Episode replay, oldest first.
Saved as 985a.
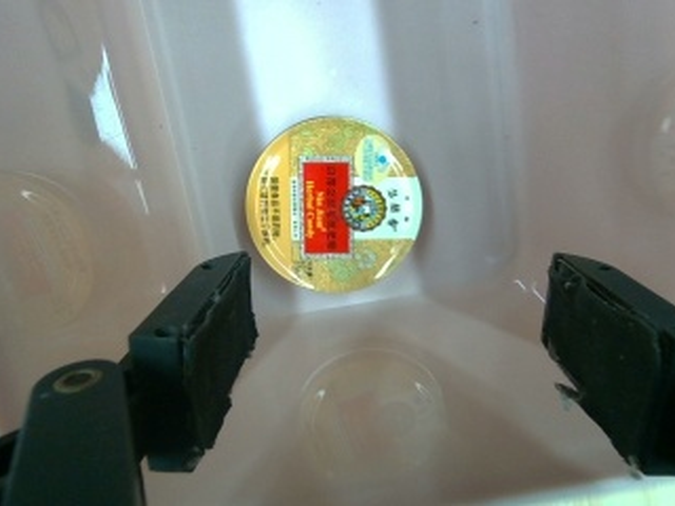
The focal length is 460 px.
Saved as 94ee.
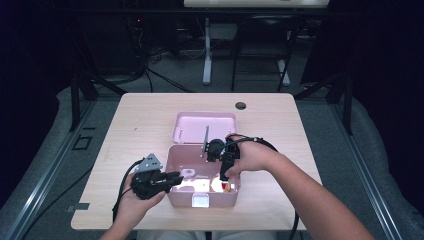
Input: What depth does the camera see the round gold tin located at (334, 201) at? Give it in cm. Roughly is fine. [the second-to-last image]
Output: 18
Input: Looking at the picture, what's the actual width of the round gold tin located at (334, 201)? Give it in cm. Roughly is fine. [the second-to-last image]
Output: 7
